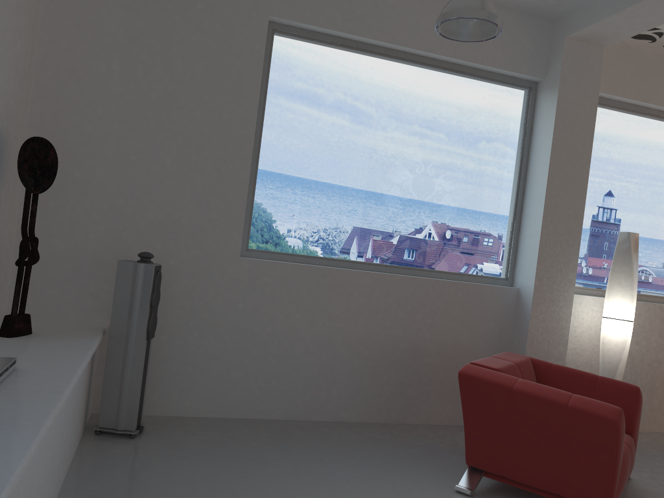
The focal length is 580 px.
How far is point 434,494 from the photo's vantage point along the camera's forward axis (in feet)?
11.0

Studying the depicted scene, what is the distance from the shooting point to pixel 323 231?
4568 millimetres

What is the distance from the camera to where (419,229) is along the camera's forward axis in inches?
189

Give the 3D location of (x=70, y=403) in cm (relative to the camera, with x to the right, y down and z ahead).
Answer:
(-130, 77, 286)

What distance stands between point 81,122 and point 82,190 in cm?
46

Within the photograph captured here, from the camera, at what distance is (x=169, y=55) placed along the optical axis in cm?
407

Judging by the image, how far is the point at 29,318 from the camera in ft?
10.9

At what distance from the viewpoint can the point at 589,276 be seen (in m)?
5.28

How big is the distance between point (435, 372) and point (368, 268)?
103 centimetres

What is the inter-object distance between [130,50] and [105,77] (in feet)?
0.85

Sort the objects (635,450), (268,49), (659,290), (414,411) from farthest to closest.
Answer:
1. (659,290)
2. (414,411)
3. (268,49)
4. (635,450)

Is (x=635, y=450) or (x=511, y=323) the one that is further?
(x=511, y=323)

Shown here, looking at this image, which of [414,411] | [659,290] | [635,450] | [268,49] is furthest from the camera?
[659,290]

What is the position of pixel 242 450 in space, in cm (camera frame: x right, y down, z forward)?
(-57, 129, 368)

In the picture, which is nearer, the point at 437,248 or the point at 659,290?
the point at 437,248

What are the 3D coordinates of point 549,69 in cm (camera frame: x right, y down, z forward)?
(185, -152, 488)

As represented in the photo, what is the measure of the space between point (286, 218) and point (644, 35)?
3498mm

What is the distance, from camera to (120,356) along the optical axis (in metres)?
3.65

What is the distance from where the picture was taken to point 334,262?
4.57 m

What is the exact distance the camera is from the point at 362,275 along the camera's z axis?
4.53 meters

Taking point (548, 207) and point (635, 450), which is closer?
point (635, 450)

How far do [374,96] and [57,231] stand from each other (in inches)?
102

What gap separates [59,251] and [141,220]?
57cm
